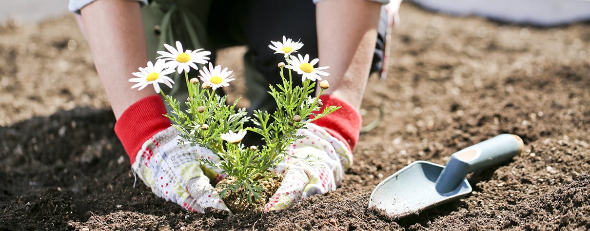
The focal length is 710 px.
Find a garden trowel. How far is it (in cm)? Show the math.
Pixel: (441, 177)
Opposite edges: (368, 205), (521, 141)
Span in the image = sqrt((521 - 368)**2 + (205 - 141)**2) = 166 px
Actual span ~ 24.3 cm
Distance = focal length * actual span / span in the image = 710 * 24.3 / 166 = 103.9 cm
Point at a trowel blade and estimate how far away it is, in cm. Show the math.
Pixel: (413, 190)
Opposite edges: (370, 199), (466, 181)
Span in the image = sqrt((466 - 370)**2 + (199 - 181)**2) = 98 px
Actual span ~ 14.3 cm
Distance = focal length * actual span / span in the image = 710 * 14.3 / 98 = 103.6 cm
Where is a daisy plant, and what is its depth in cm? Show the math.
Pixel: (232, 120)
Opposite edges: (129, 81), (336, 109)
Span in the image = sqrt((336 - 129)**2 + (109 - 81)**2) = 209 px
Actual span ~ 26.9 cm
Distance = focal length * actual span / span in the image = 710 * 26.9 / 209 = 91.4 cm
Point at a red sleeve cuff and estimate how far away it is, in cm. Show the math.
Pixel: (141, 124)
Opposite edges: (123, 146), (161, 98)
Span in the image = sqrt((161 - 123)**2 + (146 - 98)**2) = 61 px
Actual span ~ 8.7 cm
Distance = focal length * actual span / span in the image = 710 * 8.7 / 61 = 101.3 cm
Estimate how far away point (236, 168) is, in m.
0.943
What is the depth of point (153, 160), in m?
0.991
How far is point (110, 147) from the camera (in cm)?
128.4
